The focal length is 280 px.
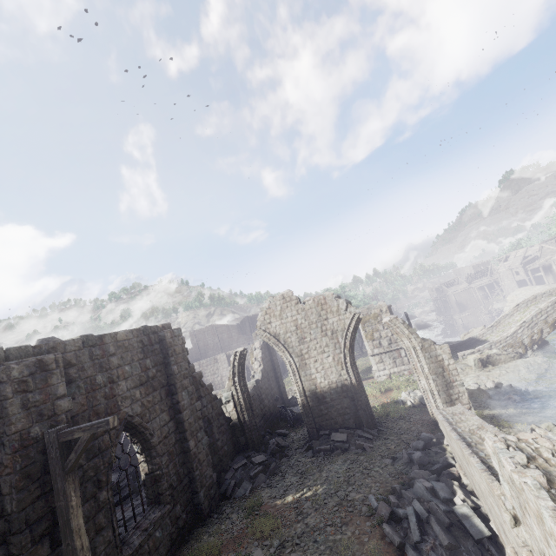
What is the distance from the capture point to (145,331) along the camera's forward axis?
1066 centimetres

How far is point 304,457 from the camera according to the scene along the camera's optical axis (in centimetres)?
1277

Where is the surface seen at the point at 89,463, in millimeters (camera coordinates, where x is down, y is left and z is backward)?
(4840, 4930, -7254)

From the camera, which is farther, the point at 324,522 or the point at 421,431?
the point at 421,431

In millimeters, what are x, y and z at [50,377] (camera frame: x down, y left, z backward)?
(2403, 5487, -6715)

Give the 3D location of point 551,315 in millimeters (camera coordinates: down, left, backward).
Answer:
(2969, -21468, -21844)

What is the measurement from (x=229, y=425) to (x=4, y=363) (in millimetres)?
10674

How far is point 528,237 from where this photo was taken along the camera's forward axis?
2938 inches

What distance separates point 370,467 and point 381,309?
14771 mm

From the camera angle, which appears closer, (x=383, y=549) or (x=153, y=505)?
(x=383, y=549)

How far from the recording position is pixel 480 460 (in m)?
5.30

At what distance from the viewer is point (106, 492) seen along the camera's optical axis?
7434mm

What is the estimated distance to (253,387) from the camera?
61.7 feet

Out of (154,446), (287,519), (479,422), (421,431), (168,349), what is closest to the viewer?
(479,422)

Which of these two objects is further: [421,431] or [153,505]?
[421,431]

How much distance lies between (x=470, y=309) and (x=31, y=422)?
92.4 meters

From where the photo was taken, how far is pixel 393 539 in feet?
21.8

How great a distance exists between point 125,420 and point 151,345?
9.24 ft

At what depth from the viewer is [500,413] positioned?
1424cm

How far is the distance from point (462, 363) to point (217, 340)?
4657cm

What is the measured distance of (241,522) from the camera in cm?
917

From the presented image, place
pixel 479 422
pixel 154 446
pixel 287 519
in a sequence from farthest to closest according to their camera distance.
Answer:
pixel 154 446, pixel 287 519, pixel 479 422

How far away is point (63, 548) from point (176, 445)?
16.8 feet
